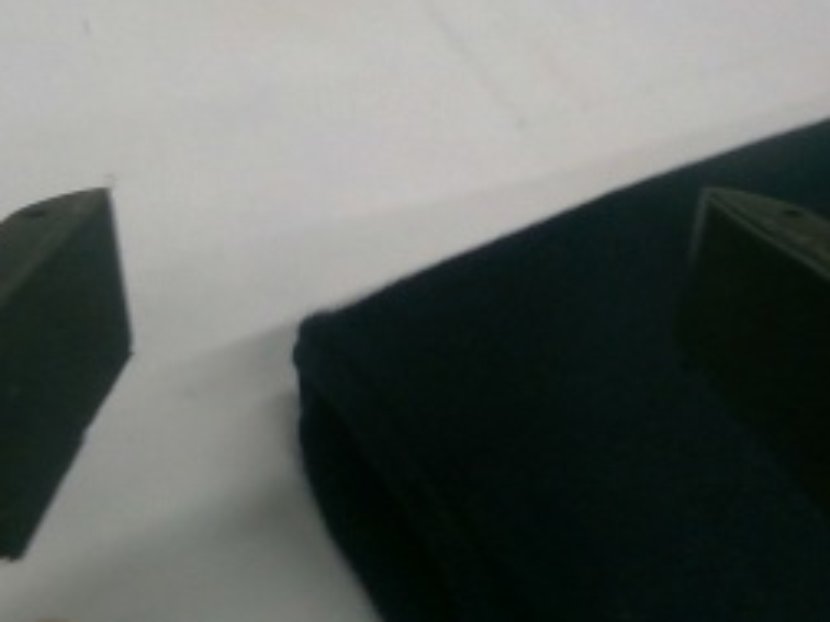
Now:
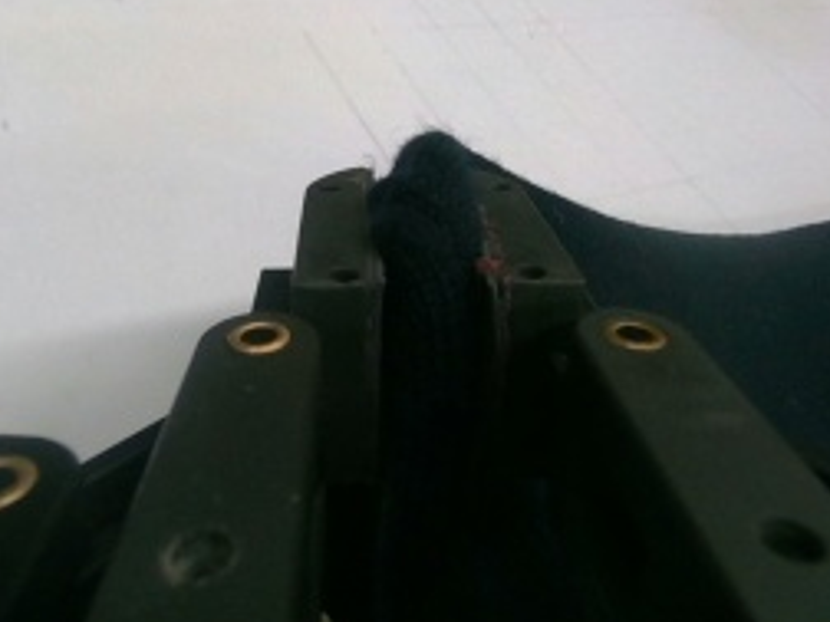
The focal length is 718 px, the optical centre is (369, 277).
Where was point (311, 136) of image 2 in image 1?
[385, 29]
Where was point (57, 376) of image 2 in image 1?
[192, 274]
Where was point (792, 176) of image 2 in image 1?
out of view
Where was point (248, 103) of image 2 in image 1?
out of view
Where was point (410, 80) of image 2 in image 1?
out of view
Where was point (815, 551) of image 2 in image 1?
on the gripper
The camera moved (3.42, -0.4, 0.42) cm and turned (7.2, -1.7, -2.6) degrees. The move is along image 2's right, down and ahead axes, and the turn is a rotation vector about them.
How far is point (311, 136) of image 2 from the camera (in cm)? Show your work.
Same point in image 1: (385, 29)
Lens distortion: small
Corrected for the turn = (385, 29) rotated by (-7.2, 1.7, 2.6) degrees = (414, 127)
Disparity in x = 414 - 311 = 103 px
Pixels from centre = 414 - 369 = 45 px
Depth = (focal length · move right - pixels from centre · move ahead) / disparity = (718 · 3.42 - 45 · 0.42) / 103 = (2455.56 - 18.9) / 103 = 2436.66 / 103 = 23.7 cm
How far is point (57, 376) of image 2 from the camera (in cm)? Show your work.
Same point in image 1: (192, 274)
Lens distortion: small
Corrected for the turn = (192, 274) rotated by (-7.2, 1.7, 2.6) degrees = (212, 357)
Disparity in x = 212 - 57 = 155 px
Pixels from centre = 212 - 369 = -157 px
Depth = (focal length · move right - pixels from centre · move ahead) / disparity = (718 · 3.42 - (-157) · 0.42) / 155 = (2455.56 - (-65.94)) / 155 = 2521.5 / 155 = 16.3 cm
